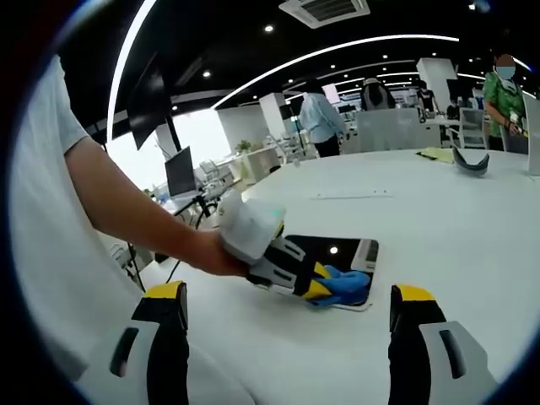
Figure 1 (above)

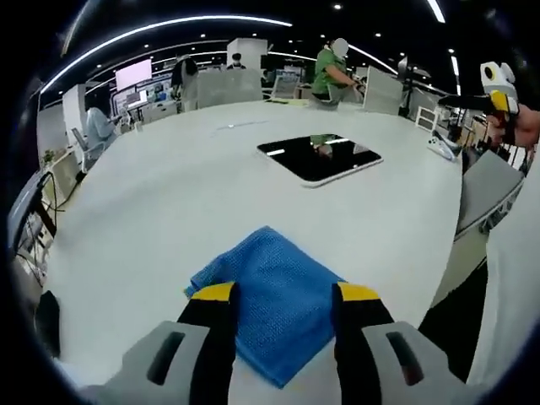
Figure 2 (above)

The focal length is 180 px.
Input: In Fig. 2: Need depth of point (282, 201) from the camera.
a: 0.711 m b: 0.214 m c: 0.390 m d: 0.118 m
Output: b: 0.214 m
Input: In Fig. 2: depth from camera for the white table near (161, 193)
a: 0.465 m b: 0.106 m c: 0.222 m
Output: c: 0.222 m
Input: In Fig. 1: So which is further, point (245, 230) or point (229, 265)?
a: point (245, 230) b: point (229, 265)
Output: b: point (229, 265)
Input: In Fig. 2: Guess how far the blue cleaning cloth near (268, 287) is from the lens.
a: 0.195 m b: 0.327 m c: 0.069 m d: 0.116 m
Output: d: 0.116 m
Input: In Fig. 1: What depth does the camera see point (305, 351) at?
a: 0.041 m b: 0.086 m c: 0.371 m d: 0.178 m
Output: d: 0.178 m
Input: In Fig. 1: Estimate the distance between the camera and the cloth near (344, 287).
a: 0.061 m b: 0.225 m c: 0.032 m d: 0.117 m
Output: b: 0.225 m
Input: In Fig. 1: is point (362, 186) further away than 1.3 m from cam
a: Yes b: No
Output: b: No
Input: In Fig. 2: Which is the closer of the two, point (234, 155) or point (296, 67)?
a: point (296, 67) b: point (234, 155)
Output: b: point (234, 155)
